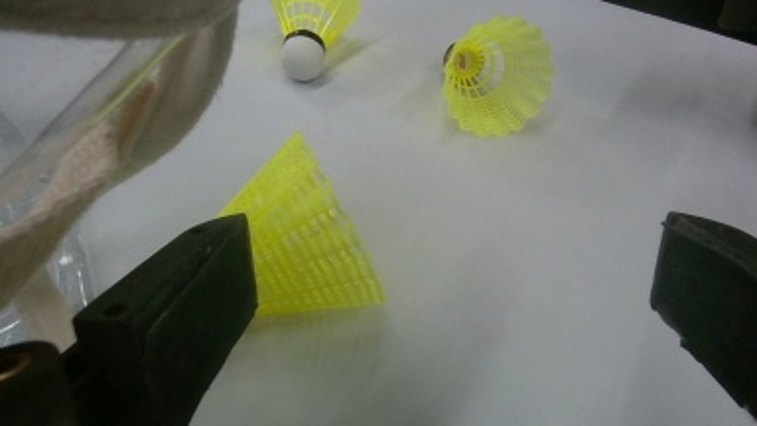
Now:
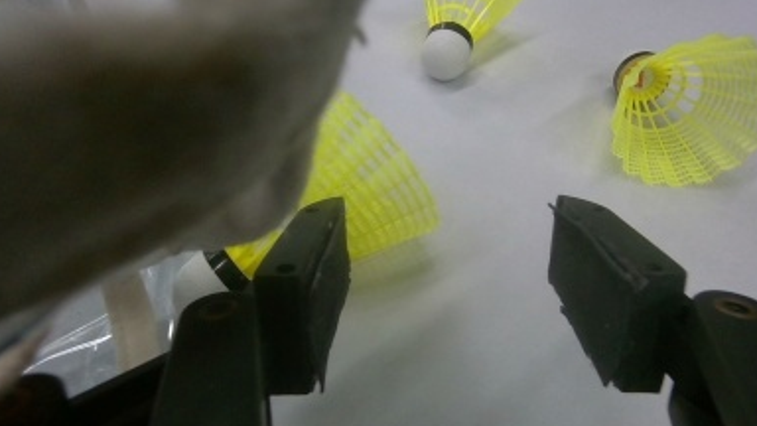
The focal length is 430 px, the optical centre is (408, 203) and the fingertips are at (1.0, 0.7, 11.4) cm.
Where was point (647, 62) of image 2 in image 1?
[463, 47]
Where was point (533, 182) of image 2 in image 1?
[394, 148]
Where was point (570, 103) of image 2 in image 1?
[414, 87]
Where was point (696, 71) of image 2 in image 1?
[498, 50]
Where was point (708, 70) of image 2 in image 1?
[504, 46]
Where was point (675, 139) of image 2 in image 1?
[495, 102]
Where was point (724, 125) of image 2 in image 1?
[523, 85]
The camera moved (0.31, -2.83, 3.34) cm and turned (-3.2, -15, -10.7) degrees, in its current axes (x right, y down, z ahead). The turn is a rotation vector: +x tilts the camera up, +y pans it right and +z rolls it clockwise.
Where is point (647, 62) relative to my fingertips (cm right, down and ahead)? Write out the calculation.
Match in image 1: (463, 47)
Lens distortion: small
With the camera's turn undone = (463, 47) rotated by (3.2, 15, 10.7) degrees = (621, 31)
Disparity in y = 31 - 62 = -31 px
Pixels from centre = 31 - 203 = -172 px
Depth = (focal length × move down - pixels from centre × move ahead) / disparity = (430 × (-2.83) - (-172) × 3.34) / (-31) = (-1216.9 - (-574.48)) / (-31) = -642.42 / (-31) = 20.7 cm
Right of the camera ≈ 11.6 cm
Down from the camera ≈ -6.9 cm
From the fingertips = (right, down, depth) - fingertips = (11.6, -6.9, 20.7) - (1.0, 0.7, 11.4) = (10.6, -7.6, 9.3) cm
Would closing now pinch that exact spot? no
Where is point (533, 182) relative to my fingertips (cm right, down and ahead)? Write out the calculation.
Match in image 1: (394, 148)
Lens distortion: small
With the camera's turn undone = (394, 148) rotated by (3.2, 15, 10.7) degrees = (521, 130)
Disparity in y = 130 - 182 = -52 px
Pixels from centre = 130 - 203 = -73 px
Depth = (focal length × move down - pixels from centre × move ahead) / disparity = (430 × (-2.83) - (-73) × 3.34) / (-52) = (-1216.9 - (-243.82)) / (-52) = -973.08 / (-52) = 18.7 cm
Right of the camera = (x - centre x) × depth / focal length = (533 - 408) × 18.7 / 430 = 5.4 cm
Down from the camera = (y - centre y) × depth / focal length = (182 - 203) × 18.7 / 430 = -0.9 cm
From the fingertips = (right, down, depth) - fingertips = (5.4, -0.9, 18.7) - (1.0, 0.7, 11.4) = (4.4, -1.6, 7.3) cm
Would closing now pinch that exact spot? no
